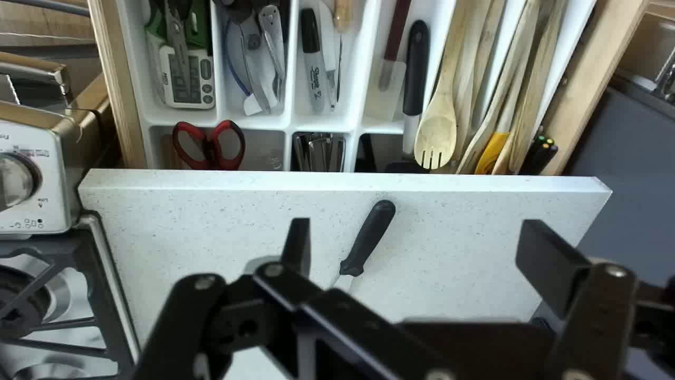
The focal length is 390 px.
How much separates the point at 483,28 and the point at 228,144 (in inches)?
14.71

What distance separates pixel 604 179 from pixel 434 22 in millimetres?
327

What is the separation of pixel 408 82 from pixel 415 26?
0.071 metres

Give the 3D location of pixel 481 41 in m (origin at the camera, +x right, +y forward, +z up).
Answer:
(0.189, 0.517, 0.200)

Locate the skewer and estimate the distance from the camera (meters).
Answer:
(364,246), 0.502 meters

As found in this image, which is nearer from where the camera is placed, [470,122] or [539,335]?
[539,335]

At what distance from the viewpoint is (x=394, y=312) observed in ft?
2.069

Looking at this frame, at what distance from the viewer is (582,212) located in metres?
0.557

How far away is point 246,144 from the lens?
54.2 cm

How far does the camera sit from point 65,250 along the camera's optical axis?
1.317ft

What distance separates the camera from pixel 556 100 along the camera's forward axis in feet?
1.920

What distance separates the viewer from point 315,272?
1.779 feet

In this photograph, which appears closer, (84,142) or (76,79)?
(84,142)

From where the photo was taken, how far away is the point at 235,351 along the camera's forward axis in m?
0.115

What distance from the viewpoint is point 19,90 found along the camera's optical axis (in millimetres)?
470

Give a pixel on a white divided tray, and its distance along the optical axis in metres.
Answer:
(289, 125), 0.530 metres

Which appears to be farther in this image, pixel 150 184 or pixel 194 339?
pixel 150 184

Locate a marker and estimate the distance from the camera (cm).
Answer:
(315,68), 51.3 cm

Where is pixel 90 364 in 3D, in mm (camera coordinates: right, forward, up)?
(-397, 617, -276)

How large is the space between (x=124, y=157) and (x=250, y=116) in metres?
0.164
